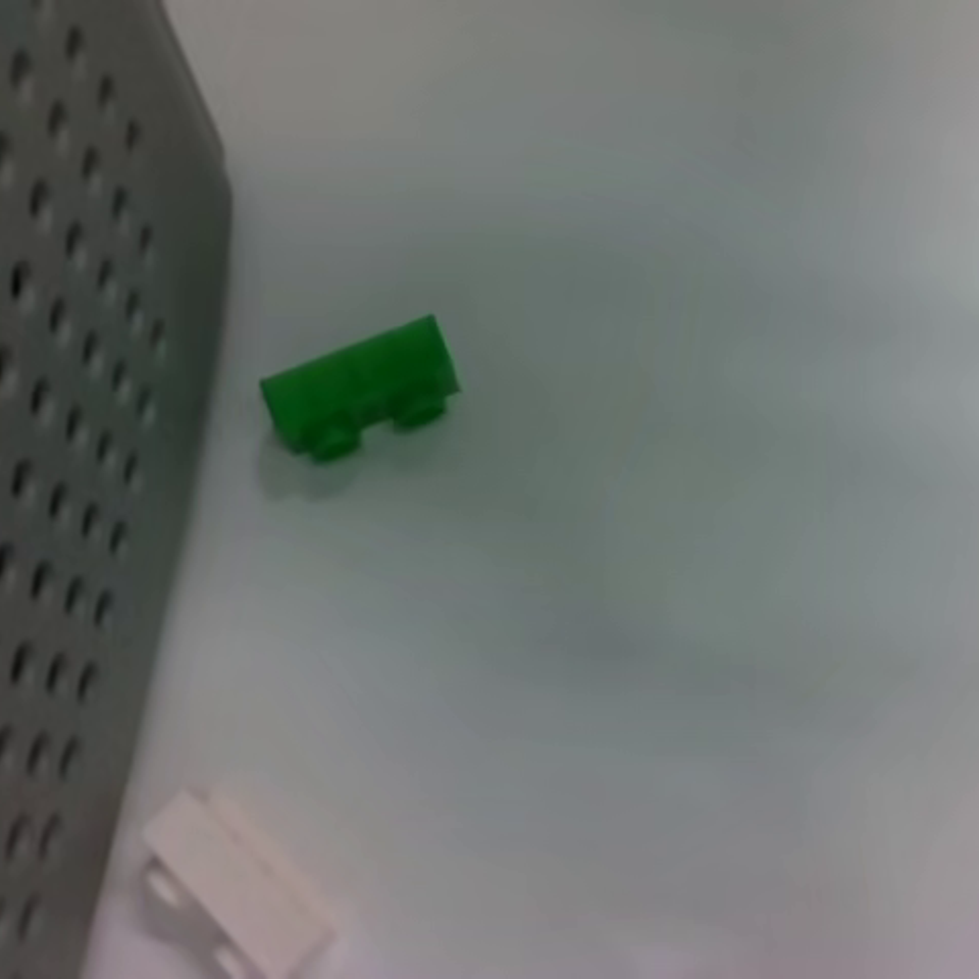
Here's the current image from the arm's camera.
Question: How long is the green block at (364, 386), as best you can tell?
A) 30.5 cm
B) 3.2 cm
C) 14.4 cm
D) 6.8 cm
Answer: B) 3.2 cm

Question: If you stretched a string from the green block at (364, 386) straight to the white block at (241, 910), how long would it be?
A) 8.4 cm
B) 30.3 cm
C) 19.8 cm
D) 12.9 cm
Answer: A) 8.4 cm

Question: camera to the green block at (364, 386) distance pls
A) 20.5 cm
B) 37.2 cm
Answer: A) 20.5 cm

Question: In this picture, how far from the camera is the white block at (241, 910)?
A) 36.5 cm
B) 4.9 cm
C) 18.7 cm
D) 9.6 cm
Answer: C) 18.7 cm

